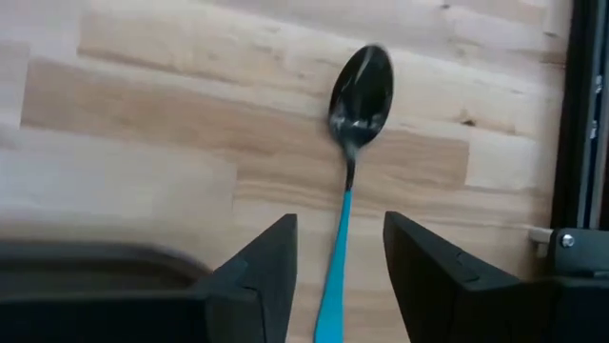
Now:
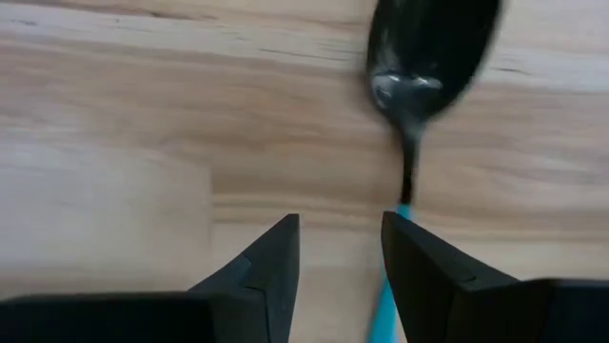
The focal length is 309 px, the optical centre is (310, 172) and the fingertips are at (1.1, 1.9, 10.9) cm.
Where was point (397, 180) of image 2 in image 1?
[343, 179]
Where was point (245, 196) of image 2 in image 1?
[256, 183]
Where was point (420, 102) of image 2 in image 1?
[356, 135]
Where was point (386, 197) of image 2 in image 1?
[337, 189]
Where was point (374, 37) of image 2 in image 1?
[333, 99]
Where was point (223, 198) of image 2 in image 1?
[243, 183]
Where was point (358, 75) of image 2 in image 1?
[324, 120]
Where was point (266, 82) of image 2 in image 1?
[275, 120]
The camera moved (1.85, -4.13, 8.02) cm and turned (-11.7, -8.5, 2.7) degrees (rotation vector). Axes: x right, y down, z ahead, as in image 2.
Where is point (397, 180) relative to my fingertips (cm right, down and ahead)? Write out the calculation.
Same point in image 1: (343, 179)
Lens distortion: small
Corrected for the turn = (343, 179) rotated by (11.7, 8.5, -2.7) degrees = (390, 112)
Shift in y = 112 − 180 = -68 px
Pixels from centre = 112 − 172 = -60 px
Depth = (focal length × move down − pixels from centre × move ahead) ÷ shift = (309 × (-4.13) − (-60) × 8.02) ÷ (-68) = (-1276.17 − (-481.2)) ÷ (-68) = -794.97 ÷ (-68) = 11.7 cm
Right of the camera = (x − centre x) × depth ÷ focal length = (397 − 310) × 11.7 ÷ 309 = 3.3 cm
Down from the camera = (y − centre y) × depth ÷ focal length = (180 − 172) × 11.7 ÷ 309 = 0.3 cm
Offset = (right, down, depth) − fingertips = (3.3, 0.3, 11.7) − (1.1, 1.9, 10.9) = (2.2, -1.6, 0.8) cm
Is that point where the fingertips would close? maybe
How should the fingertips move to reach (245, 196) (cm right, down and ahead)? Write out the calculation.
Same point in image 1: (256, 183)
Lens distortion: small
Corrected for the turn = (256, 183) rotated by (11.7, 8.5, -2.7) degrees = (301, 121)
Shift in y = 121 − 196 = -75 px
Pixels from centre = 121 − 172 = -51 px
Depth = (focal length × move down − pixels from centre × move ahead) ÷ shift = (309 × (-4.13) − (-51) × 8.02) ÷ (-75) = (-1276.17 − (-409.02)) ÷ (-75) = -867.15 ÷ (-75) = 11.6 cm
Right of the camera = (x − centre x) × depth ÷ focal length = (245 − 310) × 11.6 ÷ 309 = -2.4 cm
Down from the camera = (y − centre y) × depth ÷ focal length = (196 − 172) × 11.6 ÷ 309 = 0.9 cm
Offset = (right, down, depth) − fingertips = (-2.4, 0.9, 11.6) − (1.1, 1.9, 10.9) = (-3.5, -1.0, 0.7) cm
Is that point where the fingertips would close? maybe
